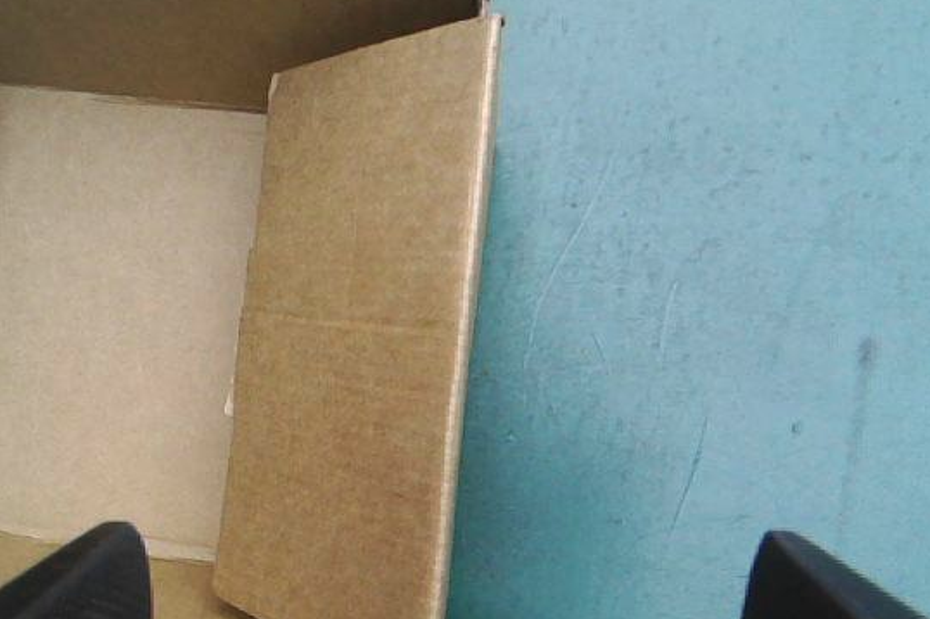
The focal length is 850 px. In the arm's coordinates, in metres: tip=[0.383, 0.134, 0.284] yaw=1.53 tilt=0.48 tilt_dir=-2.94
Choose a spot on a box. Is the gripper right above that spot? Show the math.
Box: at (192, 363)
Spot straight below the gripper: (505, 502)
Offset right in the image ≈ -0.122 m
Offset up in the image ≈ 0.051 m
Image right, in the arm's axes = (cos(yaw), sin(yaw)) = (cos(1.53), sin(1.53)) = (0.041, 0.999)
Image up, in the arm's axes = (-sin(yaw), cos(yaw)) = (-0.999, 0.041)
Move = offset right * image right + offset up * image up = -0.122 * (0.041, 0.999) + 0.051 * (-0.999, 0.041) = (-0.056, -0.120) m
Target = tip + move = (0.383, 0.134) + (-0.056, -0.120) = (0.327, 0.014) m
Length of the move = sqrt((-0.056)^2 + (-0.120)^2) = 0.132 m
Lined up (within 0.02 m)? 0.132 >= 0.02, so no
